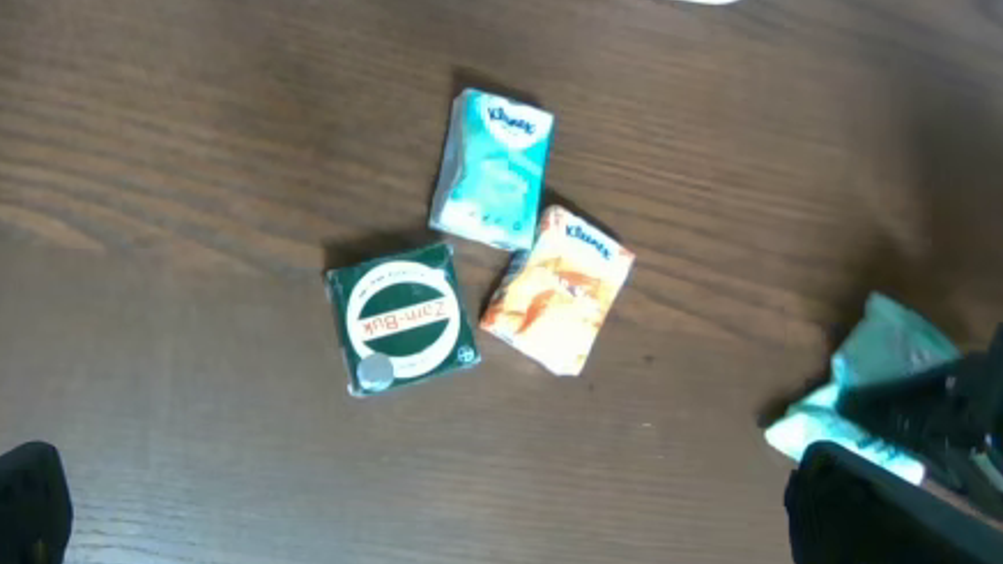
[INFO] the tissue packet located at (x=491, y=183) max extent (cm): 7.6
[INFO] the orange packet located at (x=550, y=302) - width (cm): 5.3
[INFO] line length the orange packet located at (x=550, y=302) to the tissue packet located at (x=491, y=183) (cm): 6.7
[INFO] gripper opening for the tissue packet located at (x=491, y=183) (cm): 5.2
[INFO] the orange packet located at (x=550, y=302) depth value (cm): 37.3
